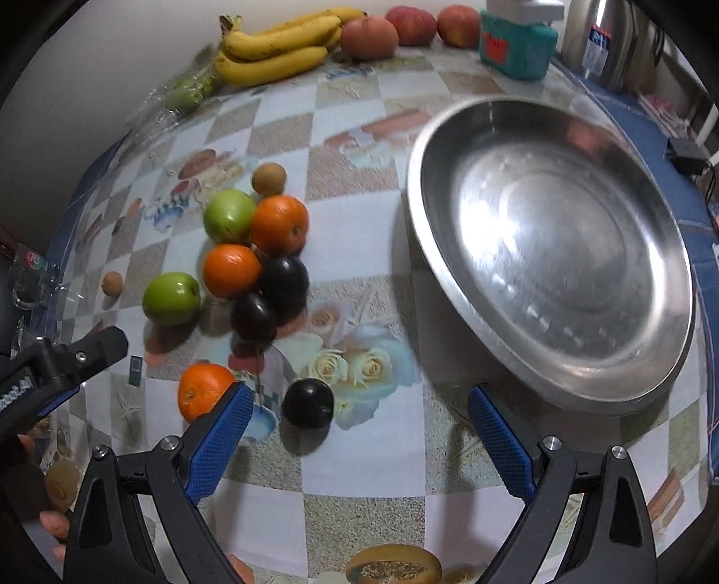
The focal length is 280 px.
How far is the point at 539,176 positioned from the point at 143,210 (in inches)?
15.28

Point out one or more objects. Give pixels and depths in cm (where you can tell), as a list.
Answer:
- steel plate (552, 237): 14.5 cm
- teal box (516, 43)
- lone plum (308, 403): 12.5 cm

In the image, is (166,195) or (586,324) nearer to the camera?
(586,324)

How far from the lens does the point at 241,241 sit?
0.500 feet

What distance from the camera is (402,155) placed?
182 millimetres

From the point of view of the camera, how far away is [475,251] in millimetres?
150

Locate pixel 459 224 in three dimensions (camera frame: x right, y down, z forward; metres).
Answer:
(0.061, -0.051, 0.153)

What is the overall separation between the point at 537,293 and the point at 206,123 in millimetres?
394

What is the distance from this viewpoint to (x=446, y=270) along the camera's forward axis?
11.7cm

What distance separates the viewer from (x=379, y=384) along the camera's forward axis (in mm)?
141

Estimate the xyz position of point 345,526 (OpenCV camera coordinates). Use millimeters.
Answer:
(-7, 121, 118)

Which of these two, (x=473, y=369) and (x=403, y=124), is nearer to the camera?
(x=473, y=369)

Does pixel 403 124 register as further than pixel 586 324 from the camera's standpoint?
Yes

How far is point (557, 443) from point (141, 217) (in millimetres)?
375

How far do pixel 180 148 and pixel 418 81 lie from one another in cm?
28.9

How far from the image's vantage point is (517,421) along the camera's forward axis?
7.8cm

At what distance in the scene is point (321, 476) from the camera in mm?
130

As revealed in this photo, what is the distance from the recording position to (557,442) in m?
0.063
